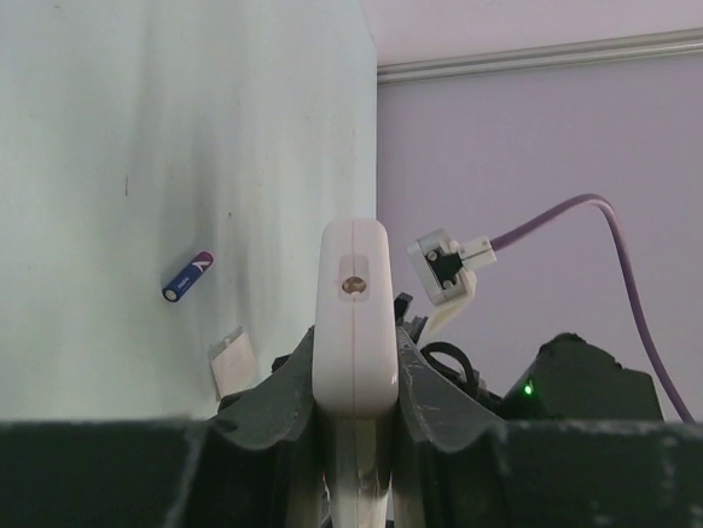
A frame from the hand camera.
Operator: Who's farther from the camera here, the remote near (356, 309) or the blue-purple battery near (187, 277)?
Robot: blue-purple battery
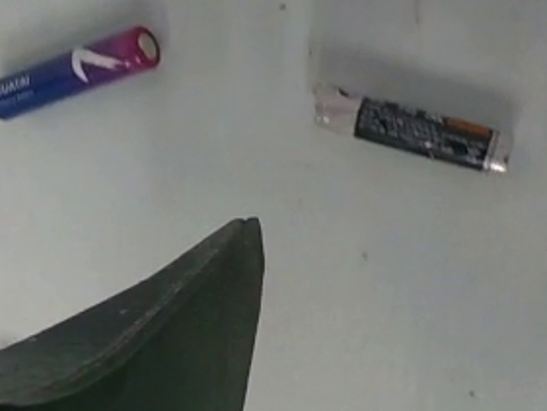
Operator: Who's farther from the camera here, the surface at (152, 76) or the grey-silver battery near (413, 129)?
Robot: surface at (152, 76)
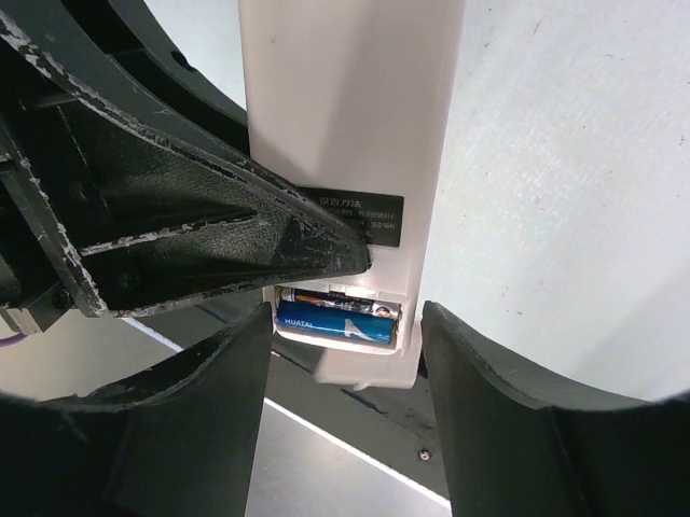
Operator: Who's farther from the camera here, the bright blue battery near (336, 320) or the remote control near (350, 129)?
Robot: bright blue battery
